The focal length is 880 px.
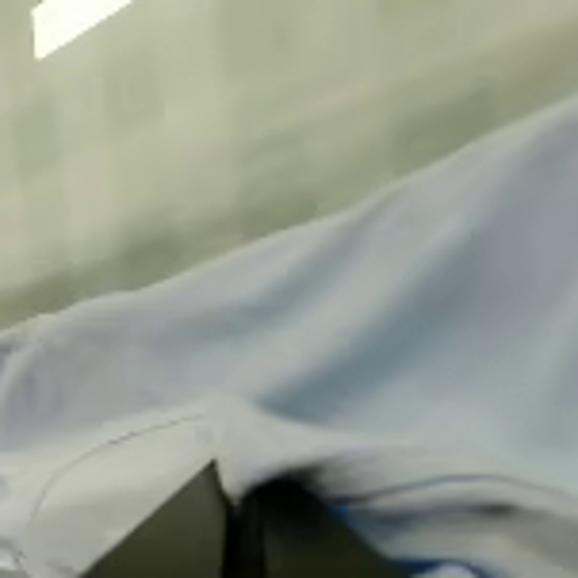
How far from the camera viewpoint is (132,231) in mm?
408

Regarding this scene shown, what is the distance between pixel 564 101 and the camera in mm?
282

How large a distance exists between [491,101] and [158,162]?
161mm

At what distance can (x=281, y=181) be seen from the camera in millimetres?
353

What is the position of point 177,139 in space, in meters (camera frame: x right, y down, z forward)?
(-0.050, -0.067, 0.391)

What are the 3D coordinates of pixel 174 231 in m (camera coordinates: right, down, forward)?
(-0.051, -0.026, 0.391)

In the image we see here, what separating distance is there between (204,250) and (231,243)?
1.6 centimetres

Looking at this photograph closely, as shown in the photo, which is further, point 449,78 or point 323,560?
point 449,78

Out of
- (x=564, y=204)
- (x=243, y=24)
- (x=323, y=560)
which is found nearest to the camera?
(x=323, y=560)

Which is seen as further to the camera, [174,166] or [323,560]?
[174,166]

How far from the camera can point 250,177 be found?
36.4 cm

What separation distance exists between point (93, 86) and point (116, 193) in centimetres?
5.7

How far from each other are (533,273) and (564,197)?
0.025m

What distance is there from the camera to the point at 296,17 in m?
0.352

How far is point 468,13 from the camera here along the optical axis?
30.5cm

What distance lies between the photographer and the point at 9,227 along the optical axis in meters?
0.465

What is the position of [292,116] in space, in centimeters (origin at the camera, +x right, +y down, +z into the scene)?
(0.1, -6.8, 35.1)

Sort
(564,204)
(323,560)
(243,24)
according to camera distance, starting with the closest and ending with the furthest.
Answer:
1. (323,560)
2. (564,204)
3. (243,24)

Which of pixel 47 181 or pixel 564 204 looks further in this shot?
pixel 47 181

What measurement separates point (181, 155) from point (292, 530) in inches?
10.38

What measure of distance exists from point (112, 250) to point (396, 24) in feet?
0.563

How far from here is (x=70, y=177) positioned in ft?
1.424

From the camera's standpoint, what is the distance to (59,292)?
439 mm
